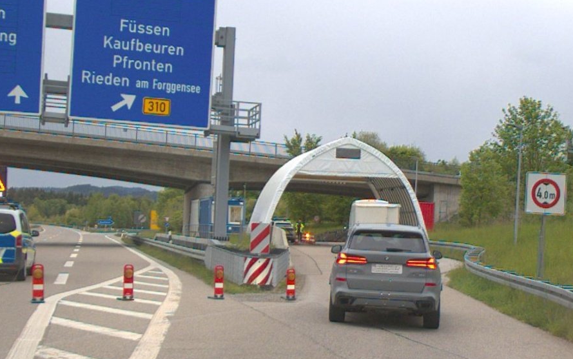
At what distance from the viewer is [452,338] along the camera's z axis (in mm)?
16744

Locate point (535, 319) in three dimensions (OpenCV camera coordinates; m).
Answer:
(4.83, 2.58, 19.91)

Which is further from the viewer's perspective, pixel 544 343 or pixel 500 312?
pixel 500 312

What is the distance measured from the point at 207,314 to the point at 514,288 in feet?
29.6

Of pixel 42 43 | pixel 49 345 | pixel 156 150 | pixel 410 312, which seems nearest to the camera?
pixel 49 345

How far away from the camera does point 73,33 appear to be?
40.1 metres

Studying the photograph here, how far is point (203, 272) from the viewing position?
3383cm

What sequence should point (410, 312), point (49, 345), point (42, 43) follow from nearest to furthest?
point (49, 345) → point (410, 312) → point (42, 43)

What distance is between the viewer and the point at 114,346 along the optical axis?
13483 mm

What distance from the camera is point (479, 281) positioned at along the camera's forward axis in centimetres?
2897

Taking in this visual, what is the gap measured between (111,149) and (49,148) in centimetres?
446

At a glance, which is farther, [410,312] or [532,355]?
[410,312]

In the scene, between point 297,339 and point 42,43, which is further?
point 42,43

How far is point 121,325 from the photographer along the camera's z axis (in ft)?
54.3

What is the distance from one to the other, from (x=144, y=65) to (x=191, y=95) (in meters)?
2.07

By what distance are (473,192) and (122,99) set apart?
41332 millimetres

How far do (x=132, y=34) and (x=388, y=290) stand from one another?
25402 millimetres

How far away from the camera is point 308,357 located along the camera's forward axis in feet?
42.2

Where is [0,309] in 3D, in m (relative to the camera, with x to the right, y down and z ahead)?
(-5.16, 2.24, 18.84)

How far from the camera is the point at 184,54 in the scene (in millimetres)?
40782

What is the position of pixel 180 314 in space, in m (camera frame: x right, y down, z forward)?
(-1.93, 2.33, 18.83)

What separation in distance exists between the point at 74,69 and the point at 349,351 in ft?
93.7

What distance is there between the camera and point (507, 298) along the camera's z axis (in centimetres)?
2424
